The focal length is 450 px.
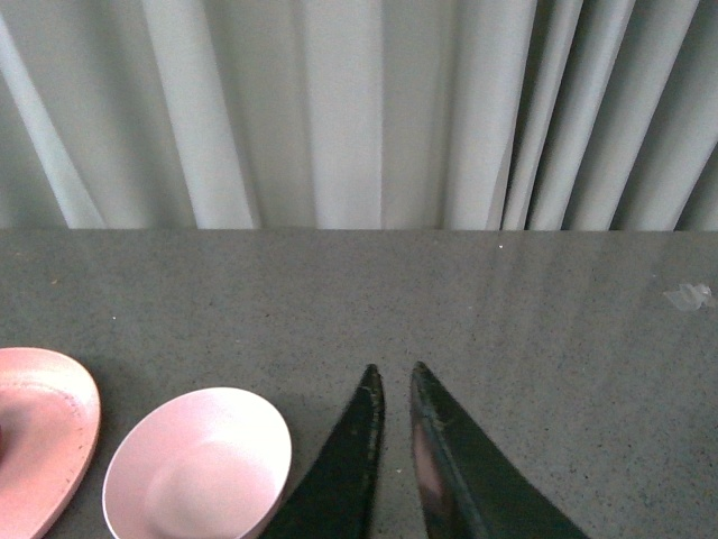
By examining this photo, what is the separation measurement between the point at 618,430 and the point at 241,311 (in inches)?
14.57

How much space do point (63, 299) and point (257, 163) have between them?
28.2 centimetres

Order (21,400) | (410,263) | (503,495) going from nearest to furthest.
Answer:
1. (503,495)
2. (21,400)
3. (410,263)

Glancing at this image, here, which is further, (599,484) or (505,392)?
(505,392)

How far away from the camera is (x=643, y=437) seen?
356 millimetres

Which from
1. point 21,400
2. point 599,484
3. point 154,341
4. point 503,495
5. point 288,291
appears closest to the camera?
point 503,495

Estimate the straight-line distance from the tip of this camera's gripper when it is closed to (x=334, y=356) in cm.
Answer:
33.4

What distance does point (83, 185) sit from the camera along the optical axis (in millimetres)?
586

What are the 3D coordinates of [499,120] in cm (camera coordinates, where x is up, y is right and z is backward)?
(17.4, 15.8, -50.1)

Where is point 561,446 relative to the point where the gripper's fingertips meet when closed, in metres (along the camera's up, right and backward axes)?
(-0.112, 0.151, -0.248)

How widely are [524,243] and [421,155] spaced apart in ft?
0.60

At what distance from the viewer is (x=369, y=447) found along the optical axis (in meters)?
0.07

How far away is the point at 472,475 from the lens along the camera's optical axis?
0.07 m

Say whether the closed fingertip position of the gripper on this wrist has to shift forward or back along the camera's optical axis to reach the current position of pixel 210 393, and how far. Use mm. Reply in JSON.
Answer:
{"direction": "forward", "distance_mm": 240}

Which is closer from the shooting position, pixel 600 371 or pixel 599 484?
pixel 599 484

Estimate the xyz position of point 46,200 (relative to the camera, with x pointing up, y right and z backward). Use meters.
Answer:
(0.107, -0.448, -0.634)

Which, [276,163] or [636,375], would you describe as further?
[276,163]

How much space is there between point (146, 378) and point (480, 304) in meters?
0.34

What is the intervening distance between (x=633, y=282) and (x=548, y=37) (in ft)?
0.96

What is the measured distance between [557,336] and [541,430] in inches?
4.82

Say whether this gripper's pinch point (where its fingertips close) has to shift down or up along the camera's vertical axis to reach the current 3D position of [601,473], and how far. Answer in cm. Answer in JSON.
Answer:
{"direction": "down", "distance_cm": 12.6}

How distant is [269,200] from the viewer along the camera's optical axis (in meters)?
0.63

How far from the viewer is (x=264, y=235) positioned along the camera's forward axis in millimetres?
618

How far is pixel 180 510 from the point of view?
30.7cm

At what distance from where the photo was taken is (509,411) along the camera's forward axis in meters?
0.38

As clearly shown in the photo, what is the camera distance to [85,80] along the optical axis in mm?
508

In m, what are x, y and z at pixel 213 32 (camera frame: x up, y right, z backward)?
(0.265, -0.159, -0.484)
